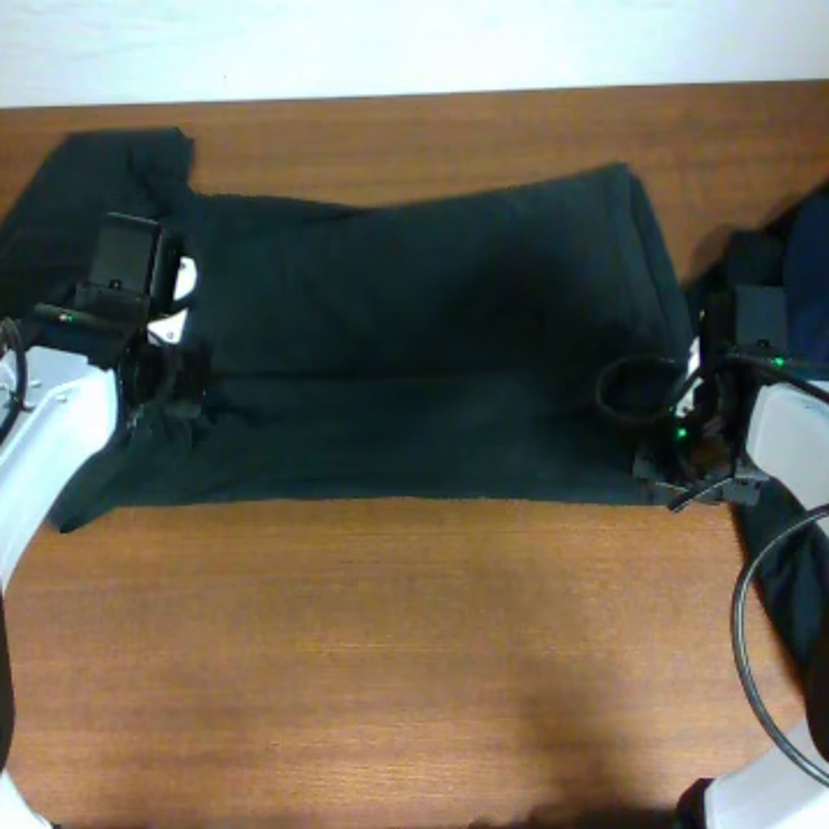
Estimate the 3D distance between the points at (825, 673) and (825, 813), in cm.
10.6
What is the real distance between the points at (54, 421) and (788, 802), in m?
0.456
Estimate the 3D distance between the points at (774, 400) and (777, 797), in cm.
23.2
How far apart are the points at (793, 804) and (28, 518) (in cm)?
44.3
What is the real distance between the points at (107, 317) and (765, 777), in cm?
47.7
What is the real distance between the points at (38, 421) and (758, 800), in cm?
47.3
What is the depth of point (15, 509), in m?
0.518
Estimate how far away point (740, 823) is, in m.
0.647
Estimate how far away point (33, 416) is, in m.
0.558
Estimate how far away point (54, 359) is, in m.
0.602
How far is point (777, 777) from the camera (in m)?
0.603
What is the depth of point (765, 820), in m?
0.615
